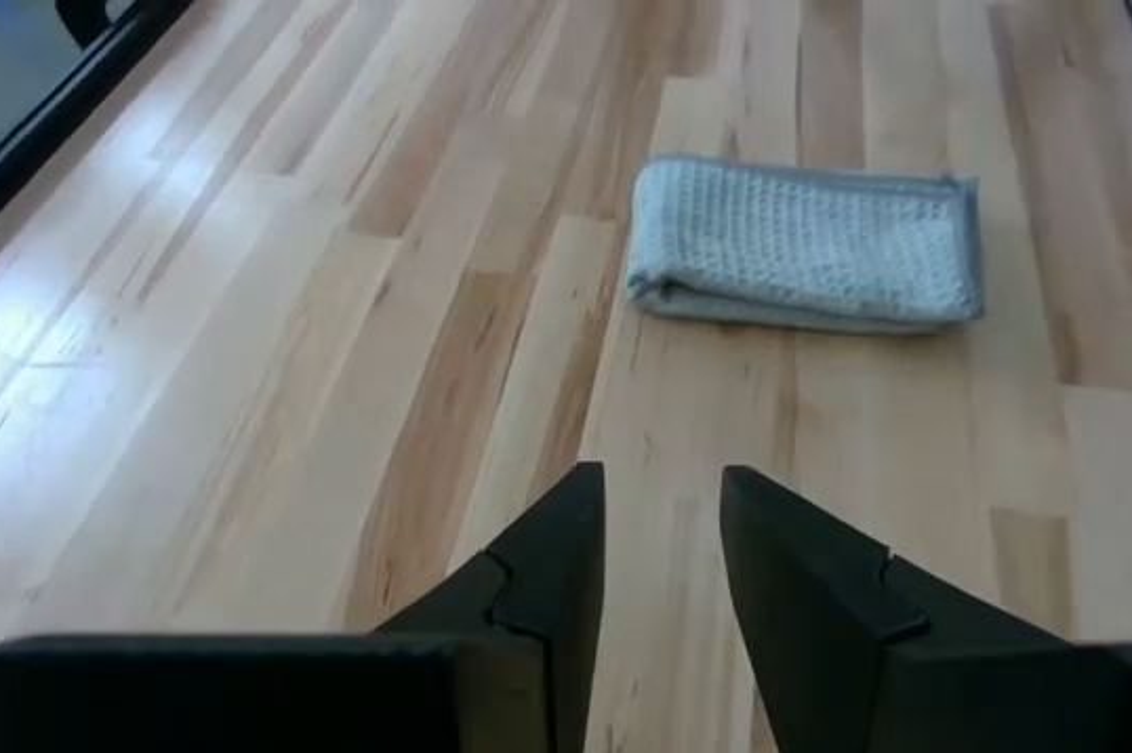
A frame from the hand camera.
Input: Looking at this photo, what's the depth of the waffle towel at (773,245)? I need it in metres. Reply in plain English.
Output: From the lens, the waffle towel at (773,245) is about 0.399 meters away.
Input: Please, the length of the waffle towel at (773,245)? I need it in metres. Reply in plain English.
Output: Tip to tip, the waffle towel at (773,245) measures about 0.192 meters.
